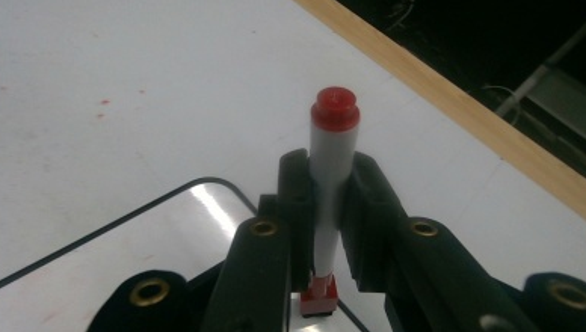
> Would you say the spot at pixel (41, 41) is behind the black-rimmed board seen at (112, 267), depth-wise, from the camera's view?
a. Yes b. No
a.
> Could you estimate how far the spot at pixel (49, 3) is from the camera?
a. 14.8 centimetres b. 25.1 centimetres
b.
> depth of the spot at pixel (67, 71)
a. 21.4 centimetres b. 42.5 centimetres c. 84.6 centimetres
a.
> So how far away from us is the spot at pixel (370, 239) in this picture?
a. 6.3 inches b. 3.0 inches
b.
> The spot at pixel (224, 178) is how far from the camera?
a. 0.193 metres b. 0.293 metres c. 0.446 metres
a.
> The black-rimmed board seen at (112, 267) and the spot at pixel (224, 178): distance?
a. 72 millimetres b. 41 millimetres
a.
